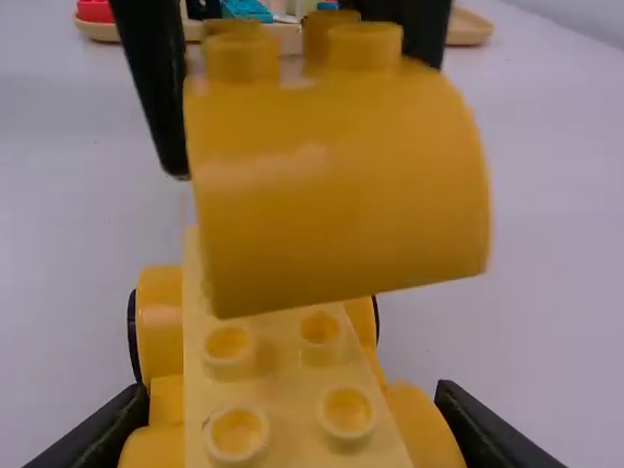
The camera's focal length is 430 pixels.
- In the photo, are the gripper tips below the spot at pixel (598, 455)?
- no
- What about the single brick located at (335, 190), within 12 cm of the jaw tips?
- yes
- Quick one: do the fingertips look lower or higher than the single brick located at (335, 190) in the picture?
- lower
